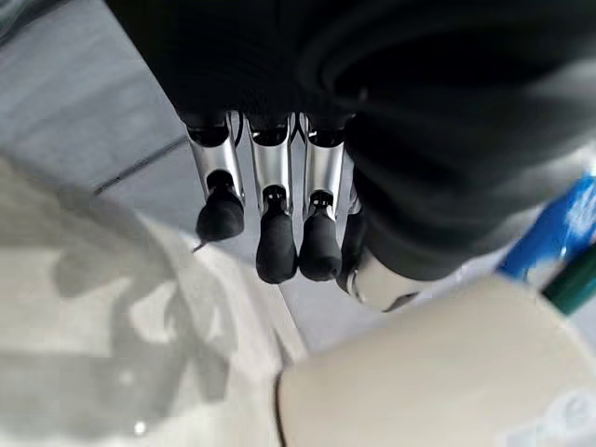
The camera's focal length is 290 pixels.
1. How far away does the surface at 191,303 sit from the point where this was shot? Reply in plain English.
Estimated at 5.0 in.
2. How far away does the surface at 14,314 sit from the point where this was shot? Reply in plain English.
Estimated at 2.5 in.
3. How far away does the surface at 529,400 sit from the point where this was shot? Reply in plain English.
Estimated at 5.5 in.
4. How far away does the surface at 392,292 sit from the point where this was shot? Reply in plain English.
Estimated at 4.2 in.
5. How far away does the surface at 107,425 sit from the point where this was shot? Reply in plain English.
Estimated at 2.7 in.
